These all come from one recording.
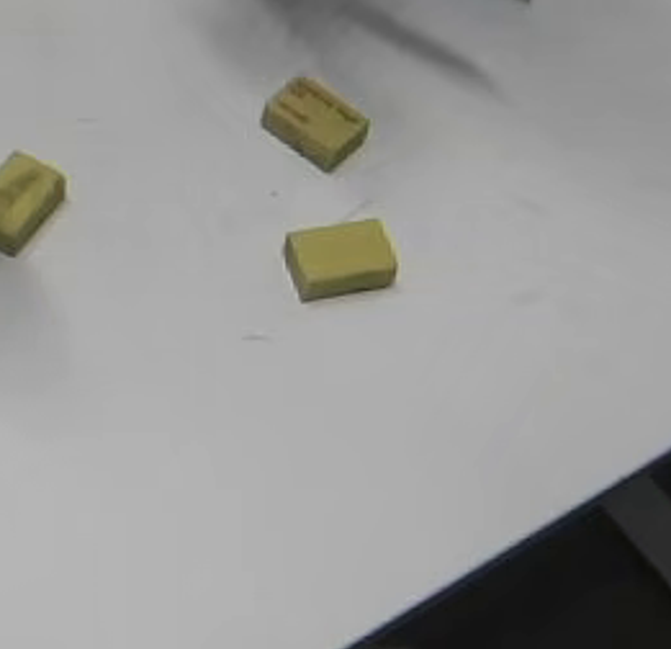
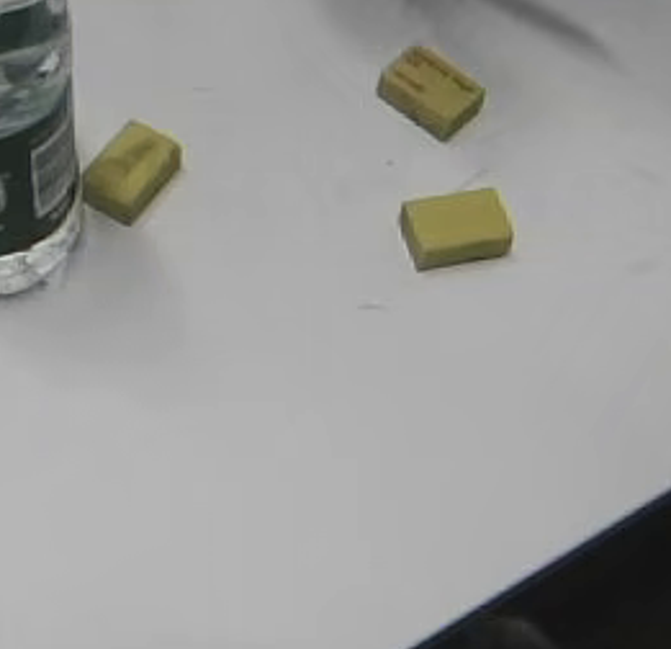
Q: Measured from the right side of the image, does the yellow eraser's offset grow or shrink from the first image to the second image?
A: shrink
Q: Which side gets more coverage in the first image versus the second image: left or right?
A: right
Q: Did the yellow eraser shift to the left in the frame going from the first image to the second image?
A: no
